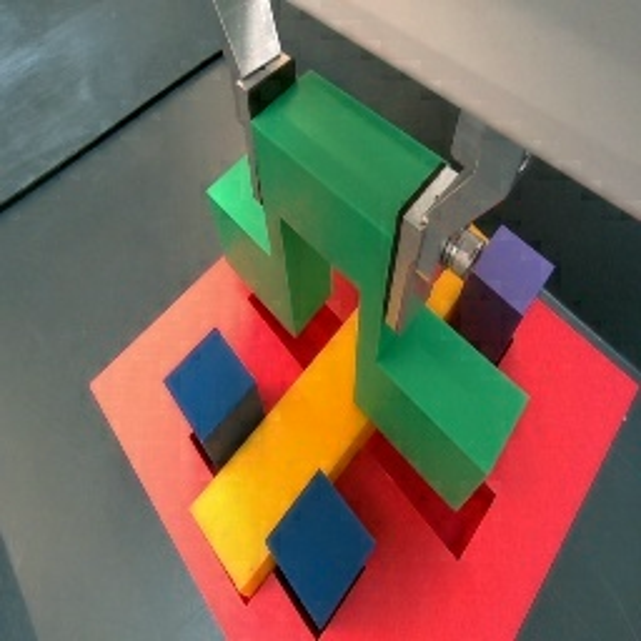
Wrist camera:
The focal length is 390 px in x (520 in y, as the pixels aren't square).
1. Give me the depth of point 171,174. Measure in centimeters. A rough figure will do.
37 cm.
2. How much farther from the viewer is point 602,534 than point 281,281 (centimeters)? A rough figure will do.
6 cm.
3. How far is it from point 549,414 over to point 281,281 (centimeters)? A rough figure will do.
16 cm.
4. Work out how far point 113,148 is from the camera's viewpoint. Measure in centimeters. A rough figure will do.
39 cm.
